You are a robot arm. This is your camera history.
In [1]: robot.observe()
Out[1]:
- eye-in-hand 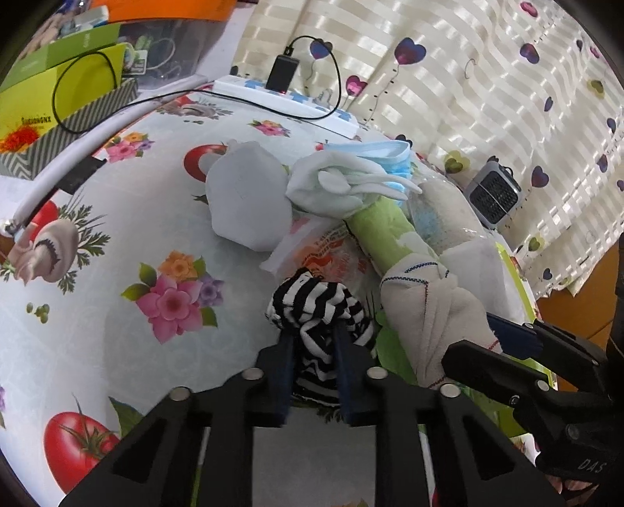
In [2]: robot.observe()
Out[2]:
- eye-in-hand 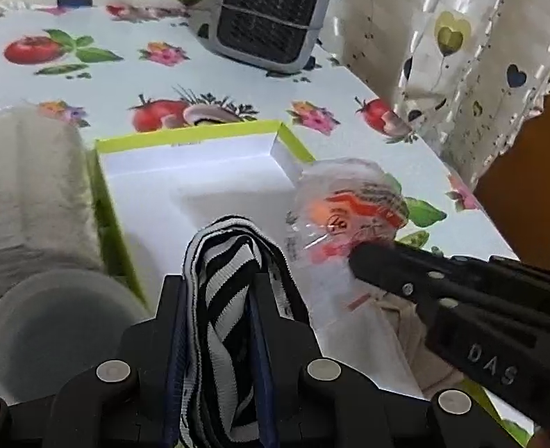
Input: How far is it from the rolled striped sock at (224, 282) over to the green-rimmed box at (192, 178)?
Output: Close to 20 cm.
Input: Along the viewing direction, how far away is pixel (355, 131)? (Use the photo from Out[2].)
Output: That's 42 cm.
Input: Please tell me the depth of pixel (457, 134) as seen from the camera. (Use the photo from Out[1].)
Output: Estimated at 43 cm.
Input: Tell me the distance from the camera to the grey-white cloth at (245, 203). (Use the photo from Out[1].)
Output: Approximately 13 cm.
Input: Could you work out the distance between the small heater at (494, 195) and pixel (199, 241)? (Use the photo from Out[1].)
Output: approx 56 cm
